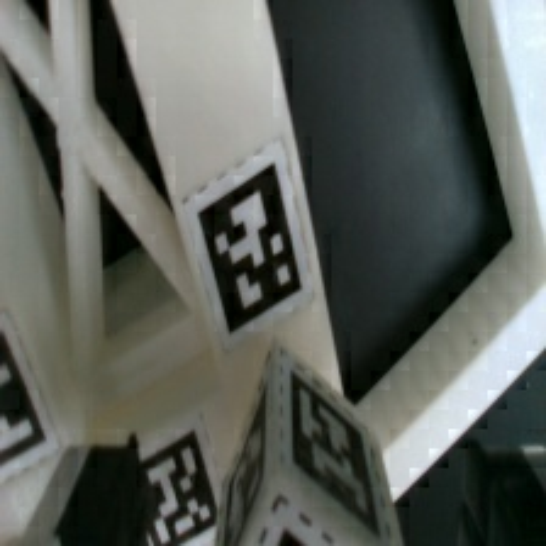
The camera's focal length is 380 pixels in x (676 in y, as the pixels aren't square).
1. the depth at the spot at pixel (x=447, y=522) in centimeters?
25.5 cm
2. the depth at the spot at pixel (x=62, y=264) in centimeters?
10.7 cm
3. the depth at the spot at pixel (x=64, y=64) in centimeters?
9.1 cm
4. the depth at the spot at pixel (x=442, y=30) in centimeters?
18.6 cm
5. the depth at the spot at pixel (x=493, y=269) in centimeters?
21.1 cm
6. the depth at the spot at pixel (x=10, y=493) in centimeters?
10.5 cm
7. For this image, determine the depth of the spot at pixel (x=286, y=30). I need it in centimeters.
17.9 cm
